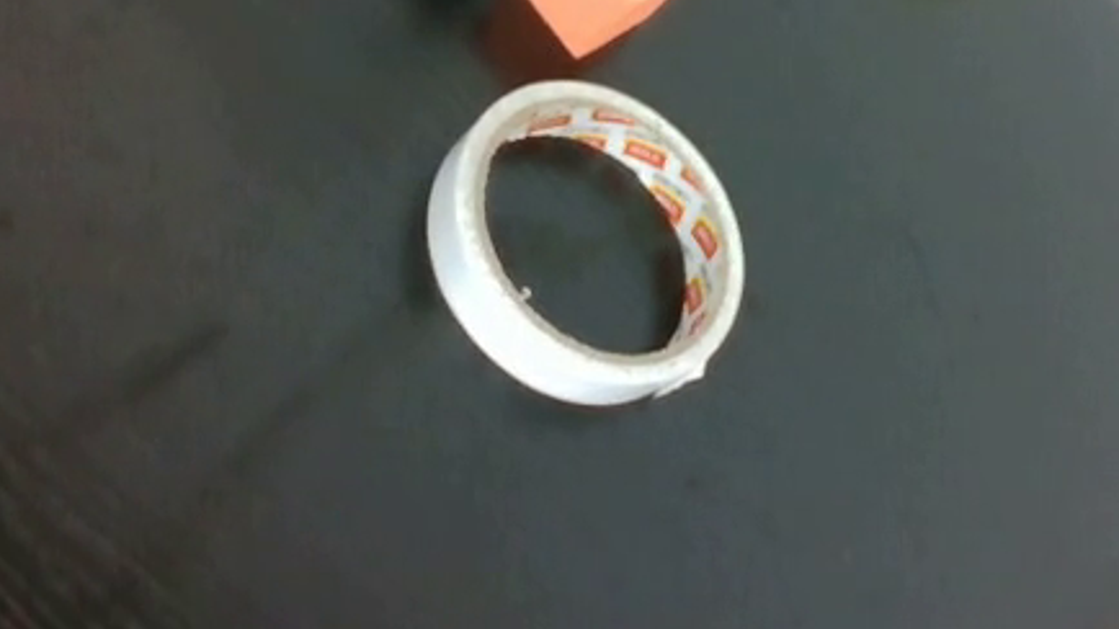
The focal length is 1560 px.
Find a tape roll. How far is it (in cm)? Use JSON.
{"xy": [596, 117], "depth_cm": 48.4}
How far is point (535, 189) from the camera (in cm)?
47.4
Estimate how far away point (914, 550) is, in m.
0.502
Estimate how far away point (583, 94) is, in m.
0.476
